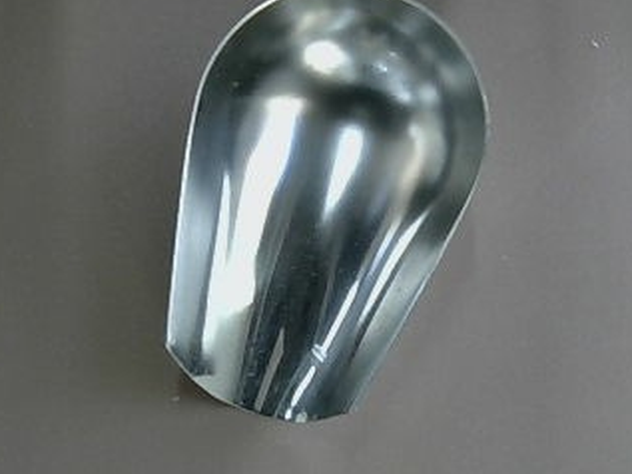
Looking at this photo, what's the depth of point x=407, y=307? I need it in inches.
12.0 inches

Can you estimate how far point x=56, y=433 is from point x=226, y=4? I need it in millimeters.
170 millimeters

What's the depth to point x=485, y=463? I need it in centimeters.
31.9 centimeters

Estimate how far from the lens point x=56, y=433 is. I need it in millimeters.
324 millimeters

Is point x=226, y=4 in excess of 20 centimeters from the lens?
yes

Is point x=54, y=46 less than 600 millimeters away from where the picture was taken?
yes

